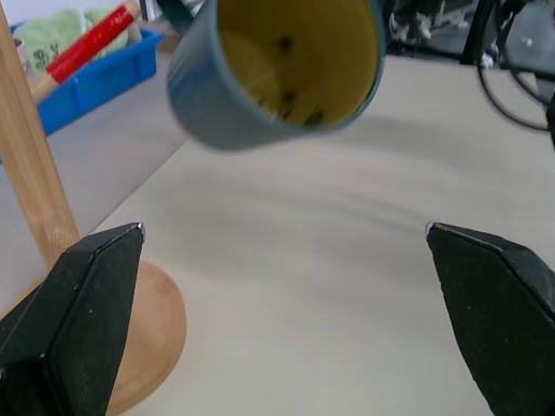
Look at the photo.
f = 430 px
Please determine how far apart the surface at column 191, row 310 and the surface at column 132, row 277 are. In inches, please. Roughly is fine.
I get 9 in.
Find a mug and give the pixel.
column 268, row 47
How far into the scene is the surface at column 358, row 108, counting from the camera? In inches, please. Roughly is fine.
Somewhere near 7 in.
